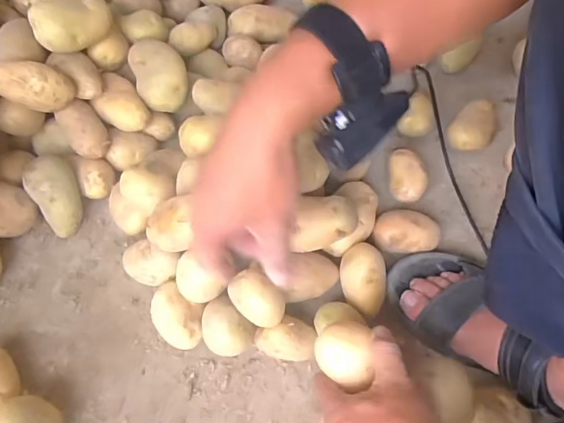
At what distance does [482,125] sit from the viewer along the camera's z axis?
23.54 inches

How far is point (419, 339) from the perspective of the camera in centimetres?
49.3

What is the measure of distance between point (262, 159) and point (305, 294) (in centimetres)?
23.4

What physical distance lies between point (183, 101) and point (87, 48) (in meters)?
0.13

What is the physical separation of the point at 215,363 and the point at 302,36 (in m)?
0.35

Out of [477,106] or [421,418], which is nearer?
[421,418]

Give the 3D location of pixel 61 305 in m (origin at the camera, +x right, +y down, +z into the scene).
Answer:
(-0.244, 0.104, 0.499)

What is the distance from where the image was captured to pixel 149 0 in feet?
2.06

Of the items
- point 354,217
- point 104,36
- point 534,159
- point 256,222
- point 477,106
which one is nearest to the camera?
point 534,159

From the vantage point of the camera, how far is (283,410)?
454 mm

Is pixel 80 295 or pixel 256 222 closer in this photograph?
pixel 256 222

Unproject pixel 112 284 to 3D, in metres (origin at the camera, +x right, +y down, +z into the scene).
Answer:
(-0.193, 0.084, 0.514)

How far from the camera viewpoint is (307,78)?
266 millimetres

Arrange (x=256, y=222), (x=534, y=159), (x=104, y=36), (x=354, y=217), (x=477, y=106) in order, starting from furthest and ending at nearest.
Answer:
1. (x=477, y=106)
2. (x=104, y=36)
3. (x=354, y=217)
4. (x=256, y=222)
5. (x=534, y=159)

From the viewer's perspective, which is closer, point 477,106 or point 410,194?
point 410,194

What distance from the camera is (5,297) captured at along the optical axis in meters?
0.50

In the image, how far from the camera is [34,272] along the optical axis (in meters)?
0.52

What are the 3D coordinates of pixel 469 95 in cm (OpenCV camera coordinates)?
(28.4, -17.7, 68.4)

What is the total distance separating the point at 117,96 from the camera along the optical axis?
54.4 centimetres

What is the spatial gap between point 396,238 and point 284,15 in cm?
40.1

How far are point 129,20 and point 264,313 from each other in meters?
0.42

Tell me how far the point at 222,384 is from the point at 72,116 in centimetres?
34.6

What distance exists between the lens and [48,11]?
501 mm
